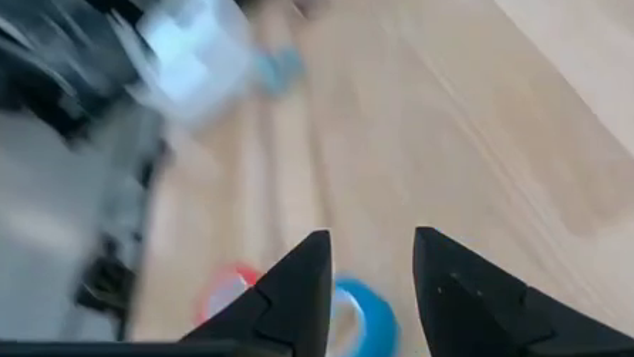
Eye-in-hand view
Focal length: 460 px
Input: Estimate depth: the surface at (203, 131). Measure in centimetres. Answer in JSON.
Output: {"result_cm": 55.6}
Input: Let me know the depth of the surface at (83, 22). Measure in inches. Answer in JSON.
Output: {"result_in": 29.3}
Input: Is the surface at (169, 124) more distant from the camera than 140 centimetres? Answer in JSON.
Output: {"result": false}
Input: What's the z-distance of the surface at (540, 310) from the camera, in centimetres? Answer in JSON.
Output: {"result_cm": 6.6}
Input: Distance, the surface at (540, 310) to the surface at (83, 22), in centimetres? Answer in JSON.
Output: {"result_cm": 83.9}
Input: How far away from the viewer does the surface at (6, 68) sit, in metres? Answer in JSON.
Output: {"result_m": 0.743}
